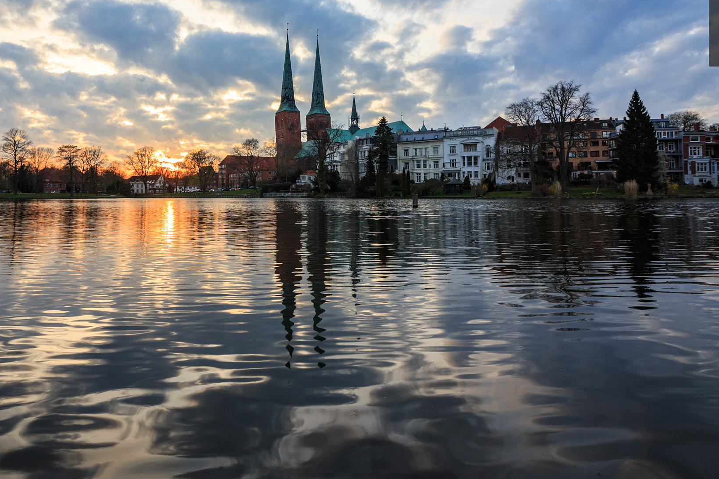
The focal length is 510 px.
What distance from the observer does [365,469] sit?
110 inches

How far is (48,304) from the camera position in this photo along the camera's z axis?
7.01 meters

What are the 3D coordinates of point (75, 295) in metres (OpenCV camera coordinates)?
(-4.24, 0.83, 7.60)

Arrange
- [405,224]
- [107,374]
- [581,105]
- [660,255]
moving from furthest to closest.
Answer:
[581,105], [405,224], [660,255], [107,374]

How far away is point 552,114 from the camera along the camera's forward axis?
2533 inches

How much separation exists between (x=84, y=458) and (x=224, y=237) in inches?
559

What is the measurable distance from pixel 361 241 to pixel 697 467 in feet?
41.4

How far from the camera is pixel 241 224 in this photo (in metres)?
23.6

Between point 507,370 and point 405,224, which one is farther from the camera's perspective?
point 405,224

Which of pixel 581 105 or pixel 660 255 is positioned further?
pixel 581 105

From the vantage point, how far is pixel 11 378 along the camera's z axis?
425cm

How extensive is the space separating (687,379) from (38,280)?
951cm

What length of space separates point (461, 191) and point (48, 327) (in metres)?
76.4

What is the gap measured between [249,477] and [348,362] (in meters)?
1.88

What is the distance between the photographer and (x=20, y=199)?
77.2m

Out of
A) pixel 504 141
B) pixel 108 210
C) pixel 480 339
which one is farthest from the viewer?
pixel 504 141

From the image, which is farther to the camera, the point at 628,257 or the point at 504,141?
the point at 504,141

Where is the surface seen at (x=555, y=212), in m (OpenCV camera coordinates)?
(11.60, -1.60, 30.07)

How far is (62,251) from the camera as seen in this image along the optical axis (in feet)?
42.5

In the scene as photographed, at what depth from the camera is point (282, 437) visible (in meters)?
3.12

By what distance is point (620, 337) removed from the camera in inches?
206

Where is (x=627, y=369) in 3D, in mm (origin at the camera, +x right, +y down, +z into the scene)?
(2258, 1089, 4338)

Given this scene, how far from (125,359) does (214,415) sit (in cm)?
169
